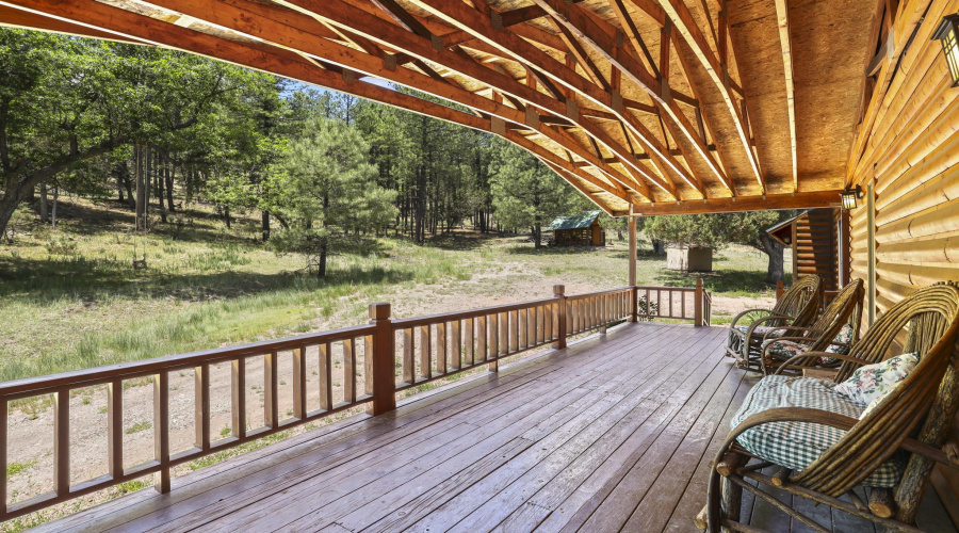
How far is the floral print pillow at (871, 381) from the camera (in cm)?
204.5
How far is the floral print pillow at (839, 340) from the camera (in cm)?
432.4
